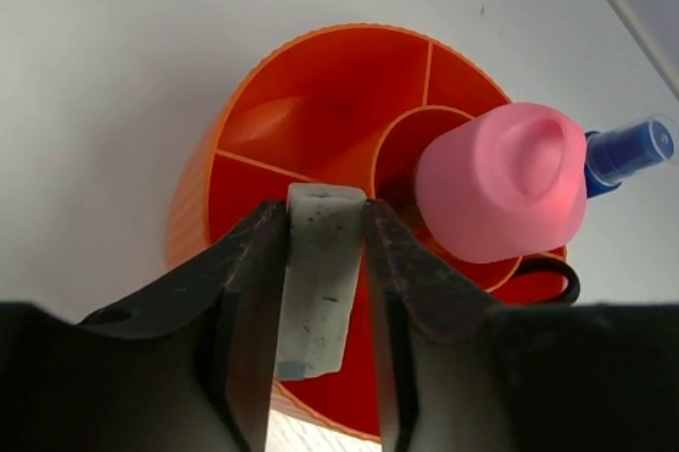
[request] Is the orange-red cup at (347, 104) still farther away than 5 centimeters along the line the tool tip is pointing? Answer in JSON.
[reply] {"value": true}
